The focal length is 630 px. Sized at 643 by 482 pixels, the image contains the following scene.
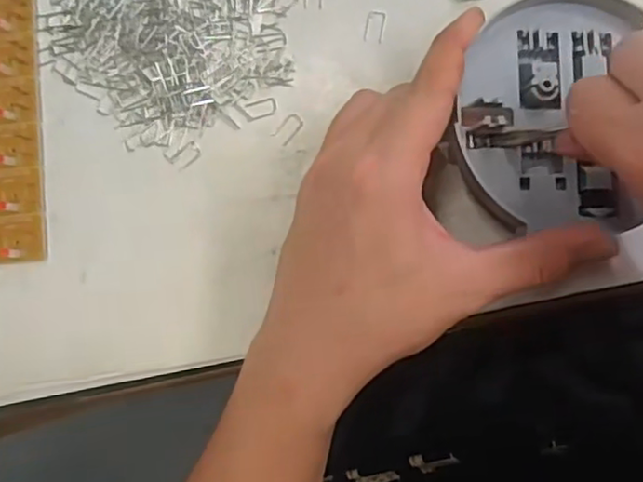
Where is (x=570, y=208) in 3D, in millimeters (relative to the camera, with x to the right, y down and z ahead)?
(106, -14, 268)

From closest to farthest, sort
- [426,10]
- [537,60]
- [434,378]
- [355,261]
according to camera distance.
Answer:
[355,261], [537,60], [426,10], [434,378]

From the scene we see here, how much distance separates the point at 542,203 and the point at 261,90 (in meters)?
0.15

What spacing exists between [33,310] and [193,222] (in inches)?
3.68

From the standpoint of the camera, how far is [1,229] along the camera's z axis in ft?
1.08

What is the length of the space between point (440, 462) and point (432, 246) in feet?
0.74

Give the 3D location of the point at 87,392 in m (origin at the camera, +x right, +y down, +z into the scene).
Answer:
(-0.115, 0.075, 0.315)

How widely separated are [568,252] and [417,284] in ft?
0.20

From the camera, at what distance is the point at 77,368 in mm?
318

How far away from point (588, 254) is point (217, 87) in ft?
0.63

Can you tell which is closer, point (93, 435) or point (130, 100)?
point (130, 100)

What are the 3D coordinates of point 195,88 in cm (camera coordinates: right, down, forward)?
(-6.4, -7.7, 32.1)

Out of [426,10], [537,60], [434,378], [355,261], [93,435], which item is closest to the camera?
[355,261]

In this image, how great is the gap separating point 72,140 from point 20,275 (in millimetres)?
75

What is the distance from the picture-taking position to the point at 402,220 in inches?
9.45

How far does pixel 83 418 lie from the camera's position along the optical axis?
112.9cm

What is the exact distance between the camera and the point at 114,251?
323mm

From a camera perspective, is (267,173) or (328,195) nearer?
(328,195)

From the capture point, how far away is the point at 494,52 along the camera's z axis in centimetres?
27.3

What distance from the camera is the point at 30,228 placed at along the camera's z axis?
0.33 m

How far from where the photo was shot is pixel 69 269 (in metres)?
0.33

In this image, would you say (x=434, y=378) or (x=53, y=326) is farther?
(x=434, y=378)

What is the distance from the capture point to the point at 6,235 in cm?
32.7
